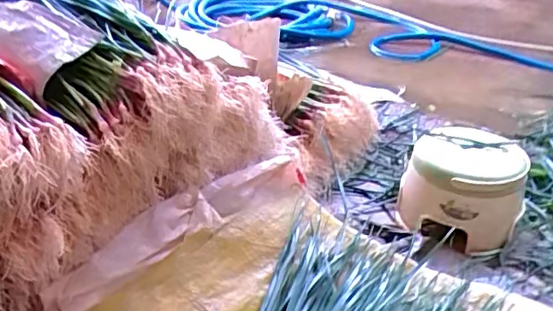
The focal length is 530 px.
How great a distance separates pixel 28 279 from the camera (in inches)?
32.06

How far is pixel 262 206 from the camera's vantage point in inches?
42.88

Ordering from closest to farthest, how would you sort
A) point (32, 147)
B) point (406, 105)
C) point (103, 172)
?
1. point (32, 147)
2. point (103, 172)
3. point (406, 105)

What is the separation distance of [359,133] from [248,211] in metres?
0.54

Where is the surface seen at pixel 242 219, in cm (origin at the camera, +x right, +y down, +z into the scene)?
(-6.6, 12.5, 103.7)

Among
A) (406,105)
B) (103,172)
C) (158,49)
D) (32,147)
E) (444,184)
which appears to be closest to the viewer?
(32,147)

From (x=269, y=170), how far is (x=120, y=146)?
1.246 ft

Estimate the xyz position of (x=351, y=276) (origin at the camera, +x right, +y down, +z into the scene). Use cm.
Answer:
(14.1, 22.8, 99.7)

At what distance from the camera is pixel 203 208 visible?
101.3cm

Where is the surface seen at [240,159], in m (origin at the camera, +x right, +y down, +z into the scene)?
(-0.076, 0.008, 1.111)

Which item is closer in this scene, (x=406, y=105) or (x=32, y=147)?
(x=32, y=147)

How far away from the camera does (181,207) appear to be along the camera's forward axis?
998 millimetres

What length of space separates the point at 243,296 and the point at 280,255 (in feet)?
0.41

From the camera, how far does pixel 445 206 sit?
3.742 ft

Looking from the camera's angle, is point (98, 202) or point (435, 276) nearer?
point (98, 202)

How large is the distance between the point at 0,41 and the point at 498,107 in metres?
1.61

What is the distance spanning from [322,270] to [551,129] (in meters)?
1.12

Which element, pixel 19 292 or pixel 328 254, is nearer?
pixel 19 292

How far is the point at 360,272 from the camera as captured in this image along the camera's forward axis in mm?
1007

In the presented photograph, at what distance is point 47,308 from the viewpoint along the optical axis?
2.750 feet

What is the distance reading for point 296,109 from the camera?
1.41 meters

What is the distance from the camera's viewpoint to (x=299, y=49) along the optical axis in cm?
246.2

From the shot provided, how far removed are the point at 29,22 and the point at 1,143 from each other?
1.081 ft
